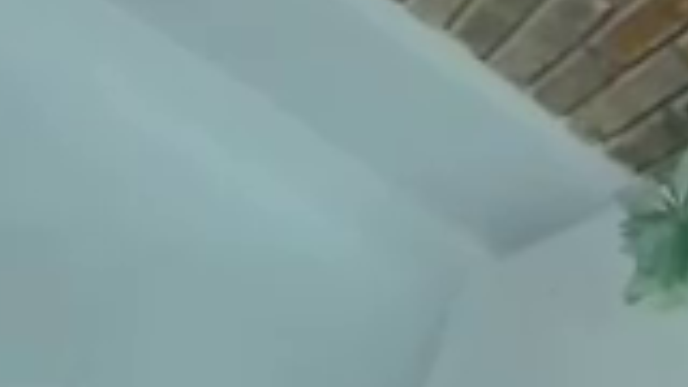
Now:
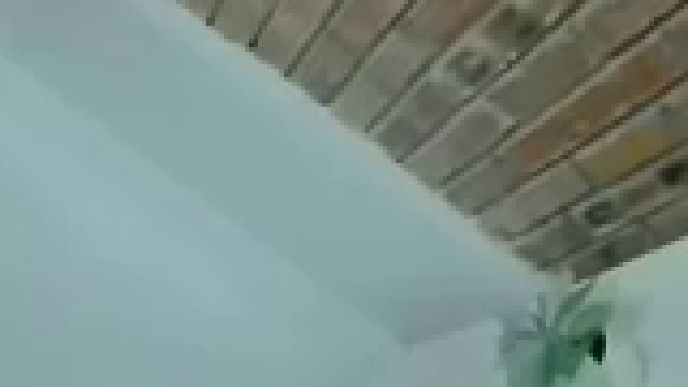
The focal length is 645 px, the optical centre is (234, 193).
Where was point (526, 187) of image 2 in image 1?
[624, 79]
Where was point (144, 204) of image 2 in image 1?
[212, 114]
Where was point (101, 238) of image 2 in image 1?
[168, 154]
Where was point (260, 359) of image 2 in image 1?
[341, 275]
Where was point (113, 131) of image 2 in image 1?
[176, 35]
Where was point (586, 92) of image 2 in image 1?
out of view
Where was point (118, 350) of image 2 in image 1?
[192, 269]
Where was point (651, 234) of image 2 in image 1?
out of view
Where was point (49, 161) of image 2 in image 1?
[110, 77]
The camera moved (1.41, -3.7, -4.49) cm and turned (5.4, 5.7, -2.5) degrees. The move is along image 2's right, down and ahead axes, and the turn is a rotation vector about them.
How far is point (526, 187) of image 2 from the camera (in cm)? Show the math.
In image 1: (624, 79)
Lens distortion: too large to triangulate
Depth by eye ≈ 72.1 cm
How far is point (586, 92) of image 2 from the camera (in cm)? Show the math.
In image 1: out of view, so can't triangulate
Depth by eye ≈ 59.5 cm
